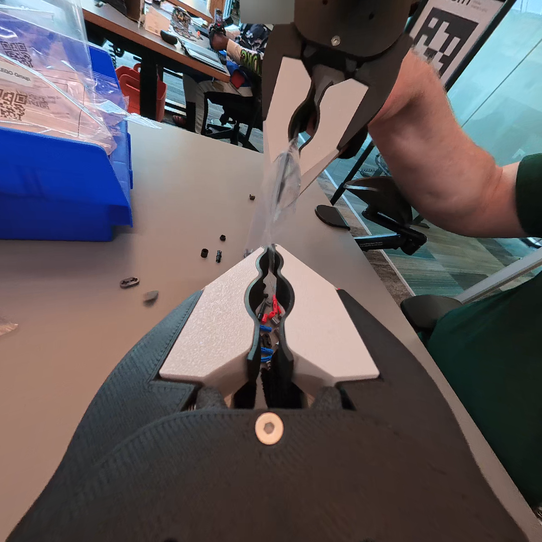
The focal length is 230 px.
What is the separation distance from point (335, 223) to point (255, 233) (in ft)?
1.028

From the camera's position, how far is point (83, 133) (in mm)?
139

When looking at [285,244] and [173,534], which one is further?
[285,244]

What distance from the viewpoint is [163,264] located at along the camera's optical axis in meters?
0.232

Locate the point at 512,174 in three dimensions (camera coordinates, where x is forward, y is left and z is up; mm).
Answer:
(303, -322, 129)

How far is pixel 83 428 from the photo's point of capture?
53mm

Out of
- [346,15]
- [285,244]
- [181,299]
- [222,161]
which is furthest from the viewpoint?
[222,161]

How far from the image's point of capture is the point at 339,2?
140mm

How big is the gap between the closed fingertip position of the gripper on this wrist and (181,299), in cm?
11.5

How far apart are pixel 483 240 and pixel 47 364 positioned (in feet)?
15.645

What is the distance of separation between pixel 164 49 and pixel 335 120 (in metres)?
1.371

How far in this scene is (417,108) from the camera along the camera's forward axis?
0.233 metres

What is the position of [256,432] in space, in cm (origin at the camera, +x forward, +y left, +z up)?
(4.9, 0.3, -3.5)

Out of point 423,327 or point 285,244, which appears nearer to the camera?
point 285,244

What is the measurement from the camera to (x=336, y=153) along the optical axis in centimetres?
16.1

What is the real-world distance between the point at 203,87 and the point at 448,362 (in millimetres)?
1865

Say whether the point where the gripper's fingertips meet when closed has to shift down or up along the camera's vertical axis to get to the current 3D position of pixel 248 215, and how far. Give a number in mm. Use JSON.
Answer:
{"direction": "up", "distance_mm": 69}

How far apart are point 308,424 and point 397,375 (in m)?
0.031

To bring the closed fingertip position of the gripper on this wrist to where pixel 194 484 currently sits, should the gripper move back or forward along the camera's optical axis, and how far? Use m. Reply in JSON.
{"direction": "back", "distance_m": 0.110}

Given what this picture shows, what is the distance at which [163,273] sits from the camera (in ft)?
0.740

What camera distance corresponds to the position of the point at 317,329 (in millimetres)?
78

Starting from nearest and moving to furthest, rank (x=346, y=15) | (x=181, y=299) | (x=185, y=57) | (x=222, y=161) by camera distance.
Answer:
(x=346, y=15), (x=181, y=299), (x=222, y=161), (x=185, y=57)

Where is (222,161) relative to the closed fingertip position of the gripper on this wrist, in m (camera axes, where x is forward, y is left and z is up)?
(0.266, 0.090, 0.187)

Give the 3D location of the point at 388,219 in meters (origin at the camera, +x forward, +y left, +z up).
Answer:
(0.389, -0.202, 0.088)

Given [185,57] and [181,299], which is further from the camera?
[185,57]

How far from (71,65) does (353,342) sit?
0.335m

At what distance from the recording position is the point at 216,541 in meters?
0.036
